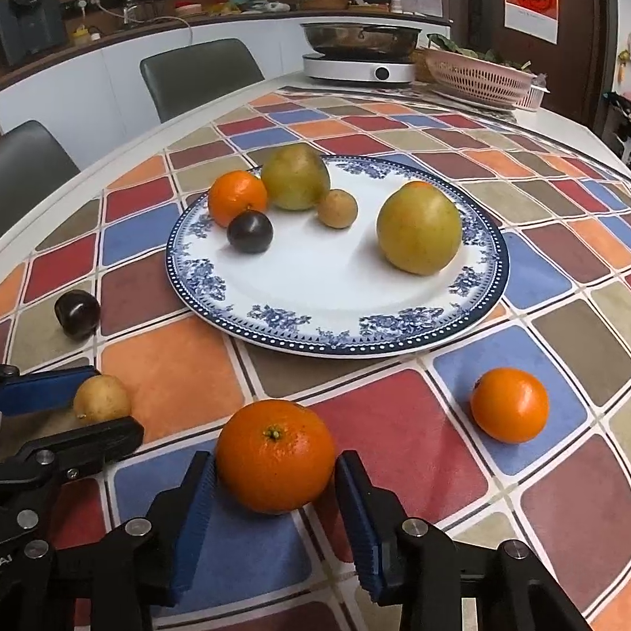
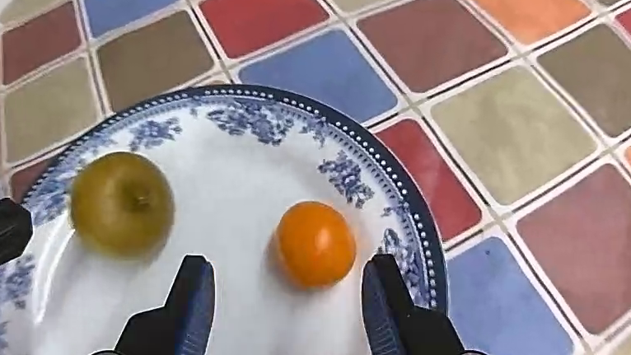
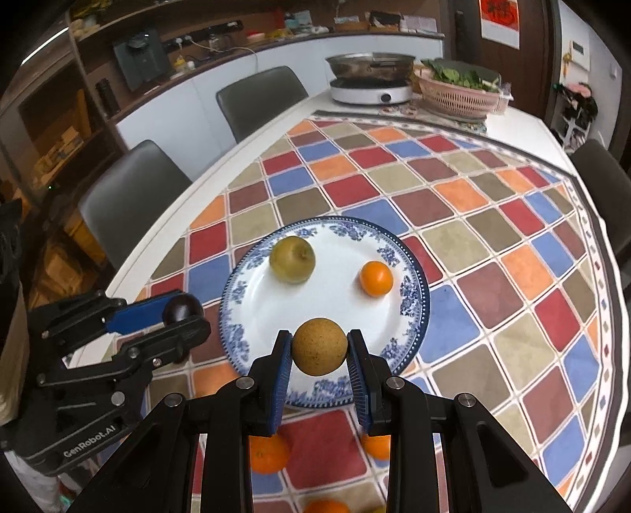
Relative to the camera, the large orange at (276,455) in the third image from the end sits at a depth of 10.4 centimeters.
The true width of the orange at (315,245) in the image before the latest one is 3.4 centimeters.
